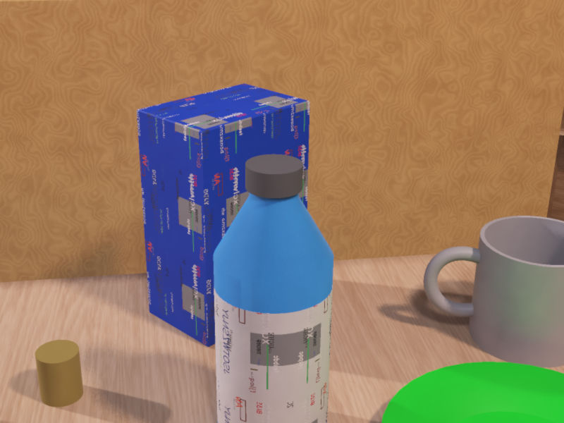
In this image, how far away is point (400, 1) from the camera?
0.760 meters

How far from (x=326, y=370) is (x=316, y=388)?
1.3cm

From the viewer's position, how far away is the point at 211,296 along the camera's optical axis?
0.563 meters

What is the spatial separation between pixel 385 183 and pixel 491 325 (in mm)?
291

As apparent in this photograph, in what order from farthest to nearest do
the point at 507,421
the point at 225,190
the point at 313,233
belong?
1. the point at 225,190
2. the point at 507,421
3. the point at 313,233

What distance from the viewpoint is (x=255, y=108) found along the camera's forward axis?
55.9 cm

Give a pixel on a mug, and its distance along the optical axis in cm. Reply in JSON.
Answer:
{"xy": [512, 290], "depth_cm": 54.5}

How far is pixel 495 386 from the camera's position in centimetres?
51.9

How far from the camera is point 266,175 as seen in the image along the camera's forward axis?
409 mm

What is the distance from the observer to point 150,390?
531 millimetres

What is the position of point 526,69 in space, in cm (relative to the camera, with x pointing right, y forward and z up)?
(24.3, 80.8, 14.1)

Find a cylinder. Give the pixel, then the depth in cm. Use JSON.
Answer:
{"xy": [59, 373], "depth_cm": 50.4}

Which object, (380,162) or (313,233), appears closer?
(313,233)

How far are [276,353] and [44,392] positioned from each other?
0.172 meters

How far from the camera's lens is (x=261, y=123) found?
550 mm

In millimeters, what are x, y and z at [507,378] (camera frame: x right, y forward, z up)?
(145, 524, -108)

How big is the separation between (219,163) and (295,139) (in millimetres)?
72

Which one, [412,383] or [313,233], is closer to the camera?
[313,233]

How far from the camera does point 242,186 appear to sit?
0.554 metres
